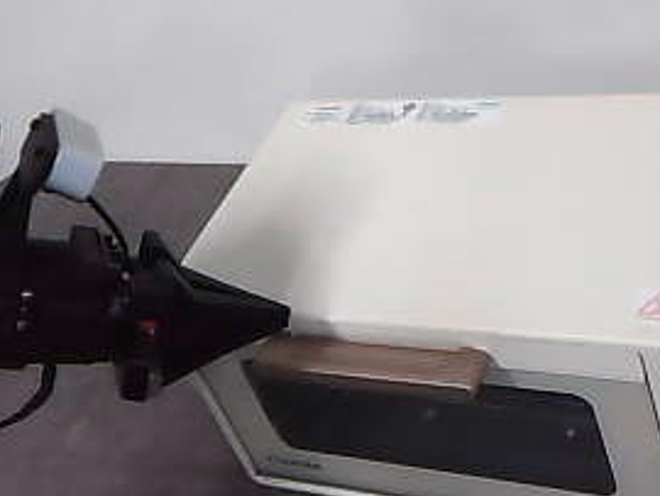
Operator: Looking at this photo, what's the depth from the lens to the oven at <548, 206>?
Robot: 61.9 centimeters or so.
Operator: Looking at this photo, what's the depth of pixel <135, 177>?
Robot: 118.3 centimeters or so.
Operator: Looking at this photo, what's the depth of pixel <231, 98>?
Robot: 108.4 centimeters or so.
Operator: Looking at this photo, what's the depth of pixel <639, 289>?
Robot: 55.1 centimeters or so.
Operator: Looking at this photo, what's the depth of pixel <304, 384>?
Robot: 67.5 centimeters or so.
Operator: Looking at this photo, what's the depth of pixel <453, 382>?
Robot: 56.6 centimeters or so.
